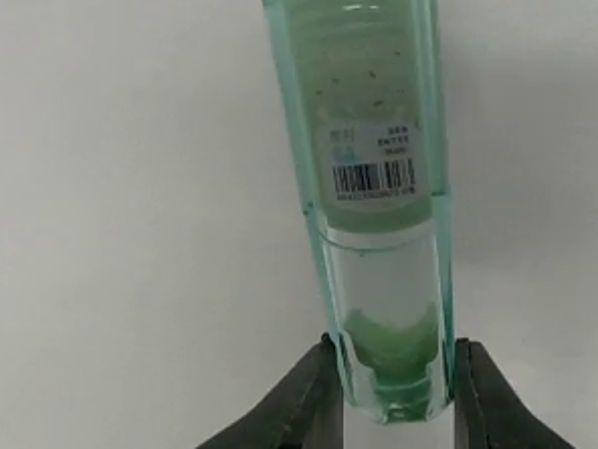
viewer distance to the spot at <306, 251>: 20 centimeters.
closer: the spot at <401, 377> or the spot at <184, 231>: The spot at <401, 377>.
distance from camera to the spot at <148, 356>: 23 centimeters.
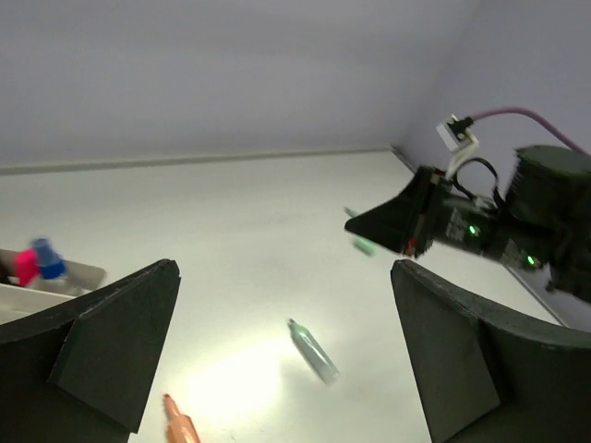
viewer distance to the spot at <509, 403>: 7 centimeters.
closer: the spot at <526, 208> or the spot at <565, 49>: The spot at <526, 208>.
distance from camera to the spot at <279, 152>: 86 centimeters.
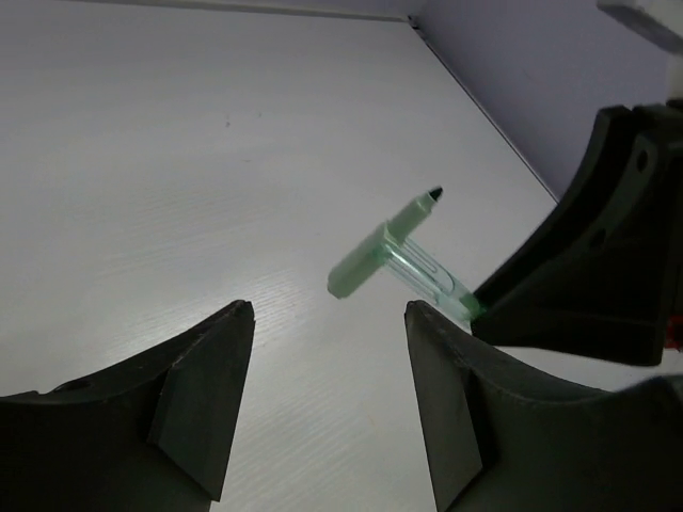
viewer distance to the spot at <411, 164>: 54 centimeters.
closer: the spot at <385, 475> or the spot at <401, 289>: The spot at <385, 475>.
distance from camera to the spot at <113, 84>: 40 centimeters.
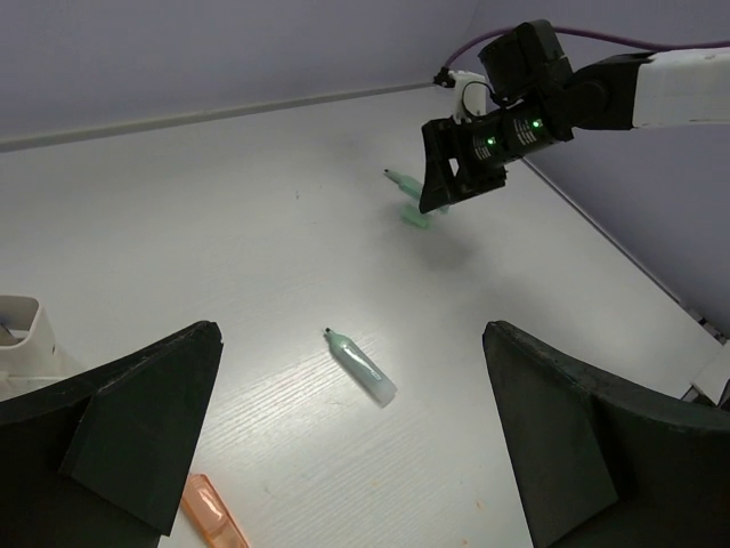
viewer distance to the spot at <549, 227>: 73 centimeters.
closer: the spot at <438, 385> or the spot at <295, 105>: The spot at <438, 385>.
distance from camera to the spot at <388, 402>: 47 centimeters.
